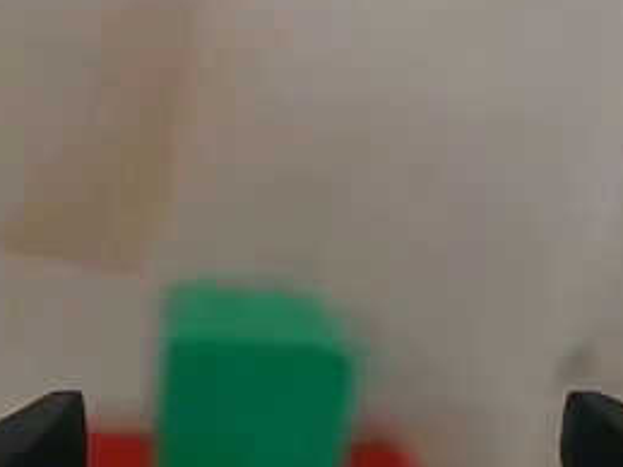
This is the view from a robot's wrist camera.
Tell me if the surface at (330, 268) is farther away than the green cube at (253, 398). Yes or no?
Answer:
yes
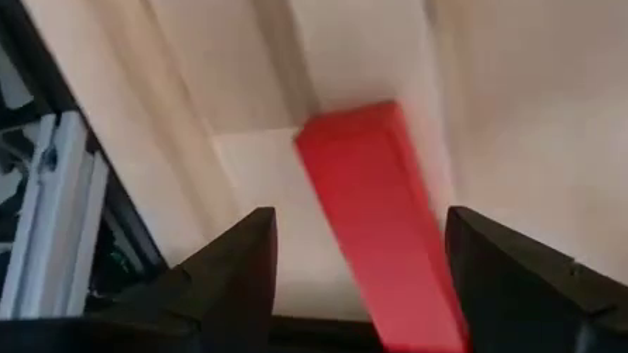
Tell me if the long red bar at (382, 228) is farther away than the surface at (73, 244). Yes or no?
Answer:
no
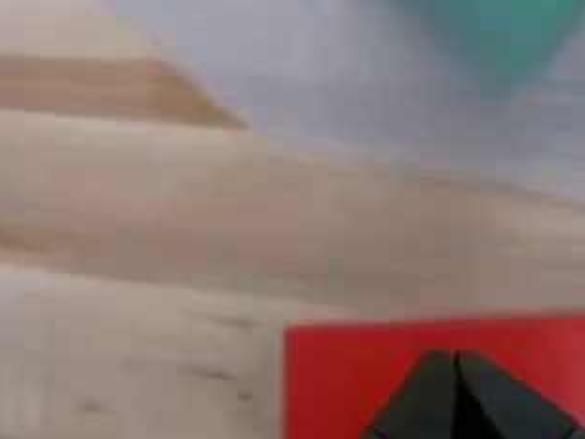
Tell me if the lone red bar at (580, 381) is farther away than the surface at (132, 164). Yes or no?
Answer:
no
